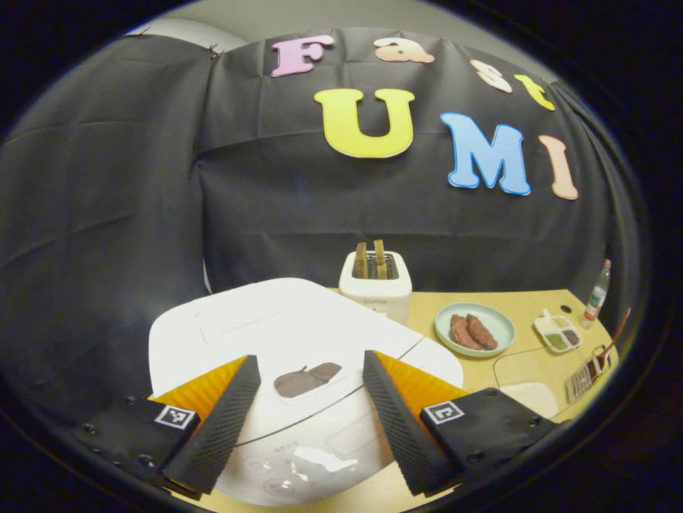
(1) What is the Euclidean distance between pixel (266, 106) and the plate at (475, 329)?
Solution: Approx. 1.042 metres.
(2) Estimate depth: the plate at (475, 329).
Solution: Approx. 0.445 metres.
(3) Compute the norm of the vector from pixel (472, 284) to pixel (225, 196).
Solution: Approx. 1.008 metres.
